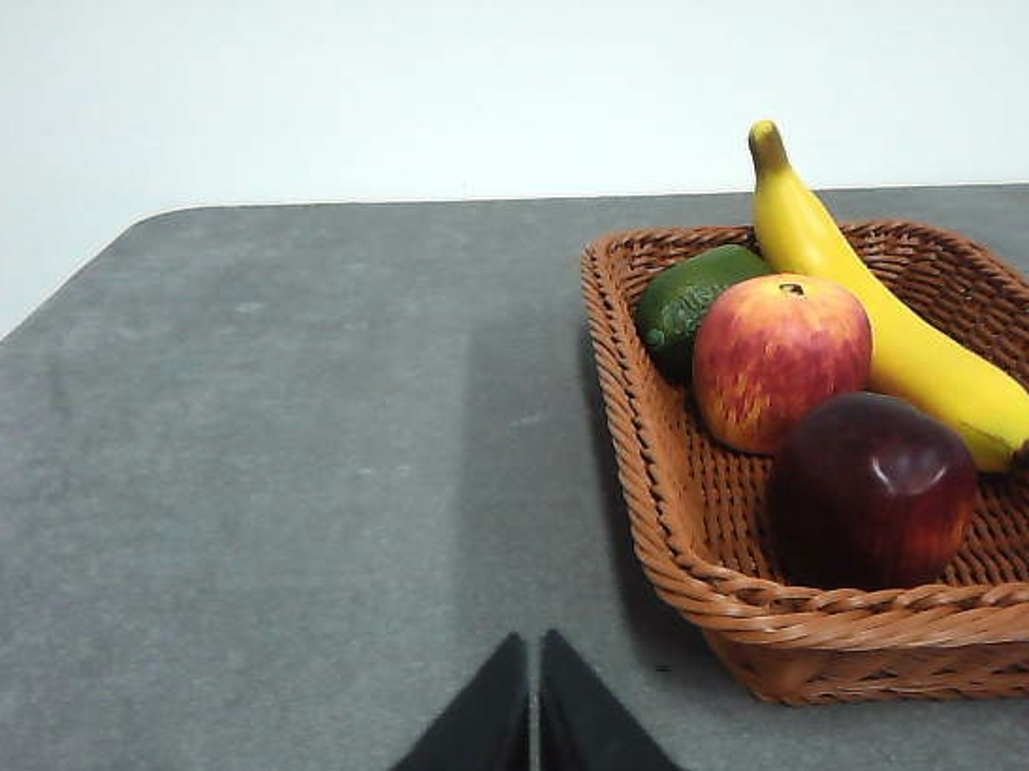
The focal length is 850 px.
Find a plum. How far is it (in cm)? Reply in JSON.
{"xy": [870, 489], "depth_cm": 25.7}
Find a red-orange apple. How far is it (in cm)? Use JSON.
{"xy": [779, 360], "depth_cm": 32.0}
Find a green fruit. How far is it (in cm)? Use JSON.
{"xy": [691, 303], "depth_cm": 38.3}
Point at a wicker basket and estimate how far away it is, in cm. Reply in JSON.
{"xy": [710, 585], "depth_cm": 21.7}
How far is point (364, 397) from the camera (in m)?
0.43
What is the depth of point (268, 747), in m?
0.25
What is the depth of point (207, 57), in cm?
63.6
